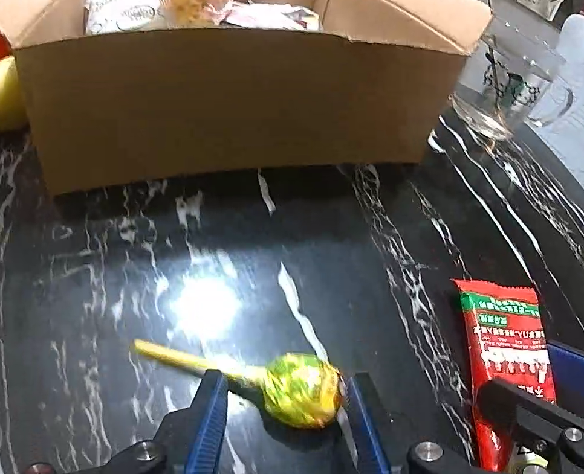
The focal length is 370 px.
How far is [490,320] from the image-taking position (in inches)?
6.08

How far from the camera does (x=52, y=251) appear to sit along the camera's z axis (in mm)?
150

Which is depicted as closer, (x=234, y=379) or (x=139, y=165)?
(x=234, y=379)

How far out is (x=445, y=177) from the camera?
245 millimetres

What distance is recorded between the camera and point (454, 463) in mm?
64

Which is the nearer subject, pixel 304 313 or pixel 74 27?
pixel 304 313

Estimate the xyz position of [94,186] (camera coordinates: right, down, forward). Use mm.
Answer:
(-104, -29, 176)

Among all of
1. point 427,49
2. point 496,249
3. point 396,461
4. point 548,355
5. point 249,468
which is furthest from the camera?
point 496,249

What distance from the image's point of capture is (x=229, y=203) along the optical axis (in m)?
0.188

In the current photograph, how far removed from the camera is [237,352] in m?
0.137

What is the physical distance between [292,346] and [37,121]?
15.3 cm

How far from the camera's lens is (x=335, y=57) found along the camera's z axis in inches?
6.17

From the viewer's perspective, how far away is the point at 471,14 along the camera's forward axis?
18.3 centimetres

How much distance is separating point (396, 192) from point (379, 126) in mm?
42

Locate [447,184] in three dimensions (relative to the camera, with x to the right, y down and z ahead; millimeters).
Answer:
(106, -38, 240)

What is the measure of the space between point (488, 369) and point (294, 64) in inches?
6.27

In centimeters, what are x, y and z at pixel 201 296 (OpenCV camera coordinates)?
(-3.8, 2.4, 15.0)

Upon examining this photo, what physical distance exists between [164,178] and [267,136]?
0.059 metres

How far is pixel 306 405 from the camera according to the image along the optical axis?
0.099 metres

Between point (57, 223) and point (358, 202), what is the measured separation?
0.532 ft

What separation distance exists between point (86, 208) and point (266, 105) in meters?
0.104

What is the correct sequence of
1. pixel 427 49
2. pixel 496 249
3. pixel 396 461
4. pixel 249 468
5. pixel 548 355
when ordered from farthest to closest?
pixel 496 249
pixel 427 49
pixel 548 355
pixel 249 468
pixel 396 461

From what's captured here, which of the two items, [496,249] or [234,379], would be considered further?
[496,249]
